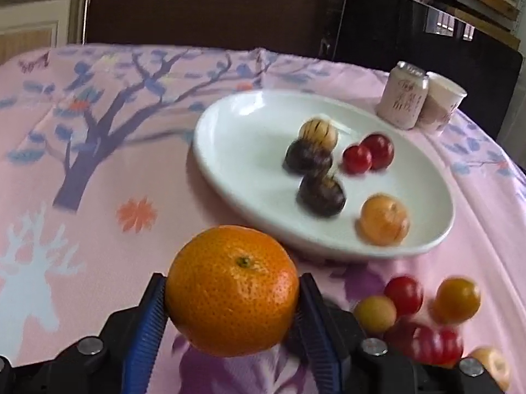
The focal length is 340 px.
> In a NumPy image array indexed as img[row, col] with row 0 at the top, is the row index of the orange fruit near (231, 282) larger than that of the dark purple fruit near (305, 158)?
Yes.
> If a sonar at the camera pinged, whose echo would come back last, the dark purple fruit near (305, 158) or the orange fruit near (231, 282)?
The dark purple fruit.
